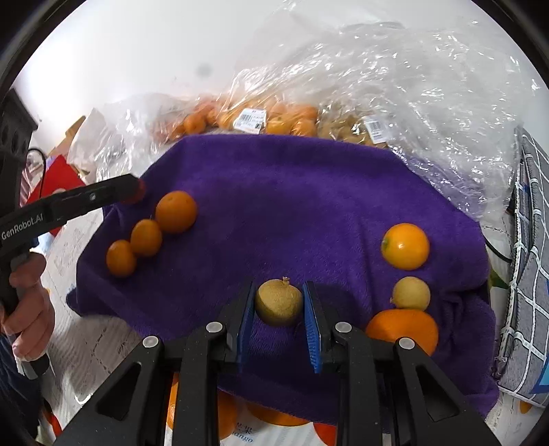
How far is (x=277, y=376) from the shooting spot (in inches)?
4.12

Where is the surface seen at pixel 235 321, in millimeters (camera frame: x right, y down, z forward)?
(-18, 37, 82)

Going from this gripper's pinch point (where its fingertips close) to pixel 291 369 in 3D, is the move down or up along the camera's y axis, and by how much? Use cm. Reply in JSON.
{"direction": "down", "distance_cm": 4.4}

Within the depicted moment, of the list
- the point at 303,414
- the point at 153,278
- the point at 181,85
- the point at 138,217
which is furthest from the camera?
the point at 181,85

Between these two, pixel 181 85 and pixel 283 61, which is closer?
pixel 283 61

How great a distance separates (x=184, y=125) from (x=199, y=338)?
0.354 metres

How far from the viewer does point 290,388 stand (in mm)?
99

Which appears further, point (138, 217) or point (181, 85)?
point (181, 85)

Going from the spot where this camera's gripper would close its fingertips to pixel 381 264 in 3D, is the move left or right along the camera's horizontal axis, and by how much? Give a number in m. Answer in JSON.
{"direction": "right", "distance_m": 0.071}

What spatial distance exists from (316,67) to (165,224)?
280mm

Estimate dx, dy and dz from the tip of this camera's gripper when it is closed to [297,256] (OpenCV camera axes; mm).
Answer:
(12, -20, 23)

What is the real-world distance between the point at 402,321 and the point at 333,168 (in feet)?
0.504

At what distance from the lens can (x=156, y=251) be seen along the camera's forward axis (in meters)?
0.163

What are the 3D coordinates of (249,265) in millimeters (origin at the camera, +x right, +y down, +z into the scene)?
(-21, 23, 153)

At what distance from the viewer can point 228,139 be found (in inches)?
8.77

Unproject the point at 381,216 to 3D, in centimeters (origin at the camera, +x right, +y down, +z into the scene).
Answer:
(8.5, -1.4, 16.0)

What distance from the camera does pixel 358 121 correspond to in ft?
0.671

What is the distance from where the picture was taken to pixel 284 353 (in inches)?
4.45

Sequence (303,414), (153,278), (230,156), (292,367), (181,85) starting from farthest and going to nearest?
(181,85), (230,156), (153,278), (292,367), (303,414)

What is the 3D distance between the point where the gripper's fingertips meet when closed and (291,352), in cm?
3.9

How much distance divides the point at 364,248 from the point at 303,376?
9.7 centimetres

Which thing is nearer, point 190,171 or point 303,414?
point 303,414

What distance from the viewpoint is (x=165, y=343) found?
6.9 cm

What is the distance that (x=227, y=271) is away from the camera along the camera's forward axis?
0.497 feet

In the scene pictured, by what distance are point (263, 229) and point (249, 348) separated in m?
0.093

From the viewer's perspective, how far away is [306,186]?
0.196 m

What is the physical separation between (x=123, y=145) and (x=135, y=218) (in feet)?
0.666
